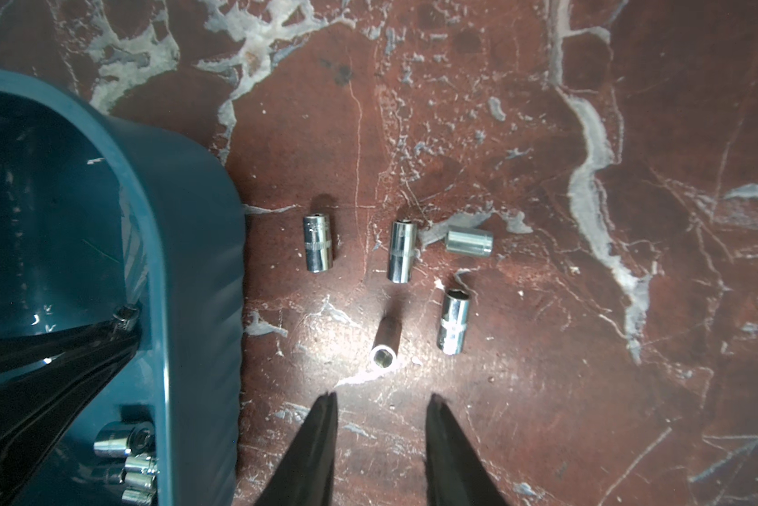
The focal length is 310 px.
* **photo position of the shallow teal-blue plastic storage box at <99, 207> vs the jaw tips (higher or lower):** Higher
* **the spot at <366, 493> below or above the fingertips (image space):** Below
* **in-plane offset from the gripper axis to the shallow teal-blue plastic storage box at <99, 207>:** Left: 15.5cm / up: 2.6cm
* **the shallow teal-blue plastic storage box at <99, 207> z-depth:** 16.8cm
